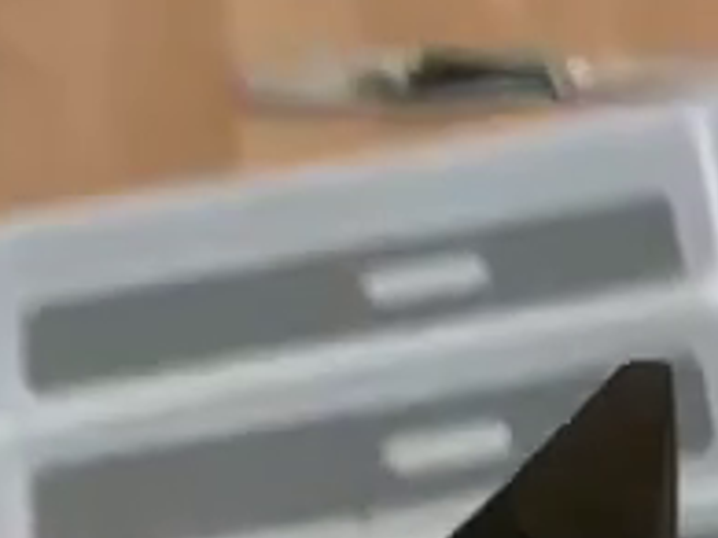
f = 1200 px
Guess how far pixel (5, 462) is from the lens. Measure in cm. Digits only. 43.6
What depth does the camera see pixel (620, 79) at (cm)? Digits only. 41.7
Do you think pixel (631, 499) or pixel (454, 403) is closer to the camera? pixel (631, 499)
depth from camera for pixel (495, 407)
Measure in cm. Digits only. 40.3
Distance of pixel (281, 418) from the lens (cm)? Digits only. 42.1
